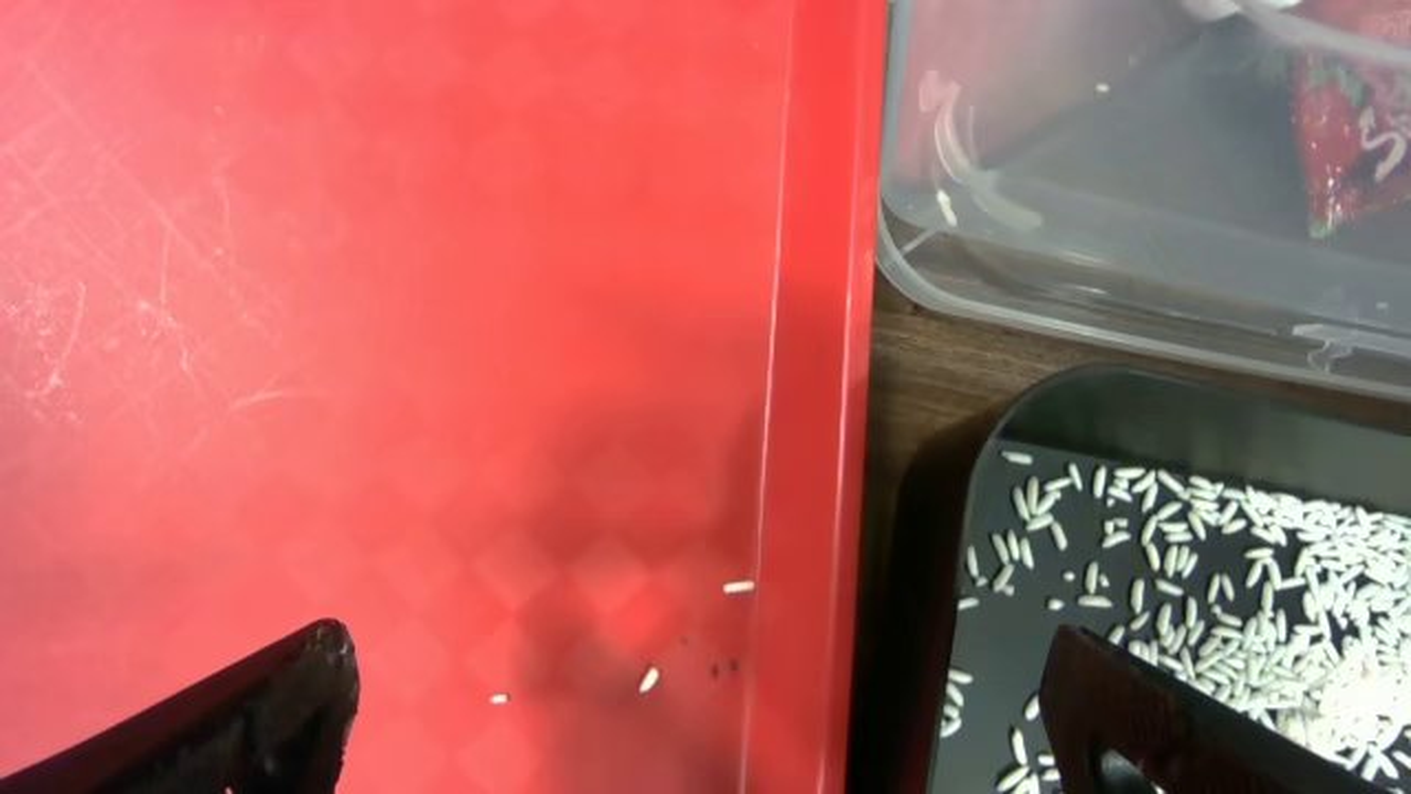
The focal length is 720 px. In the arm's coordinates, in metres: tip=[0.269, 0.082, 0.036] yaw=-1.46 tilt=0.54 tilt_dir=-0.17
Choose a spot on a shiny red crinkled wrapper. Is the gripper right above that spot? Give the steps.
Shiny red crinkled wrapper: at (1350, 89)
Going straight down, the gripper lands at: (660, 593)
Error right in the picture ≈ 0.165 m
Error up in the picture ≈ 0.115 m
Picture right, in the arm's axes = (cos(yaw), sin(yaw)) = (cos(-1.46), sin(-1.46)) = (0.111, -0.994)
Picture up, in the arm's axes = (-sin(yaw), cos(yaw)) = (0.994, 0.111)
Move = error right × picture right + error up × picture up = 0.165 × (0.111, -0.994) + 0.115 × (0.994, 0.111) = (0.133, -0.151) m
Target = tip + move = (0.269, 0.082) + (0.133, -0.151) = (0.402, -0.069) m
Length of the move = √(0.133² + (-0.151)²) = 0.201 m
Lined up (within 0.02 m)? 0.201 ≥ 0.02, so no
